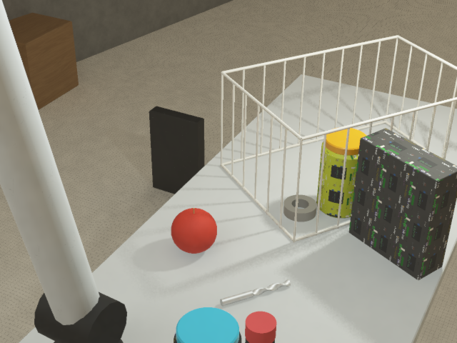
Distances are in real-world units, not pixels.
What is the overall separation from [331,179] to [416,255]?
210mm

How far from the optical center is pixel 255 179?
138.5 centimetres

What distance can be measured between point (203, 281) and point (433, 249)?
0.378m

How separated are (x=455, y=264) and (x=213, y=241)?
1.482m

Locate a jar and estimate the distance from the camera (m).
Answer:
(336,172), 1.314 m

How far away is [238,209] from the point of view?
1389mm

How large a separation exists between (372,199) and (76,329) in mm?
554

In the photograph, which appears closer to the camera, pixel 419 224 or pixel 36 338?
pixel 36 338

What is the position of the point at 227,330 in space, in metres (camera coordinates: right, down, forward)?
(-0.001, 0.196, 0.913)

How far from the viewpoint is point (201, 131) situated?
2.654 meters

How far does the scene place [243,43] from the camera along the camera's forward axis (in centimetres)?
410.3

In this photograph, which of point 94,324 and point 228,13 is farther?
point 228,13

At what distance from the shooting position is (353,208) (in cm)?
130.0

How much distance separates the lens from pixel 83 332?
37.19 inches

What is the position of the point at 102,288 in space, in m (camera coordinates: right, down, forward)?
(-0.204, 0.189, 1.199)

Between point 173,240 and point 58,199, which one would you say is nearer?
point 58,199

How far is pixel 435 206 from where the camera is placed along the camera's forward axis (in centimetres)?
115.0

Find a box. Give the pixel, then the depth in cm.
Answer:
[403,202], 119.2 cm

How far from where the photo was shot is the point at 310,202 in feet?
4.522
